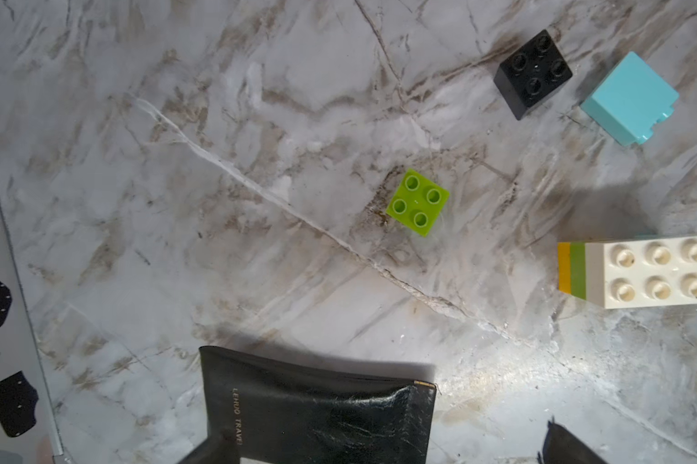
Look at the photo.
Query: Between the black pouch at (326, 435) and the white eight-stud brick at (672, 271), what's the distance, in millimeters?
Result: 230 millimeters
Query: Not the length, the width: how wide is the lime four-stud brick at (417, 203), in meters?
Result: 0.032 meters
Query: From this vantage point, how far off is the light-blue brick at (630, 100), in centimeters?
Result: 18.4 centimeters
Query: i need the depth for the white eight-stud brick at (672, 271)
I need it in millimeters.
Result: 152 millimeters
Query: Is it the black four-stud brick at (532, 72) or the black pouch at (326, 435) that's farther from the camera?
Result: the black pouch
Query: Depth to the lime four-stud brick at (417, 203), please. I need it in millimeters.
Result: 201 millimeters
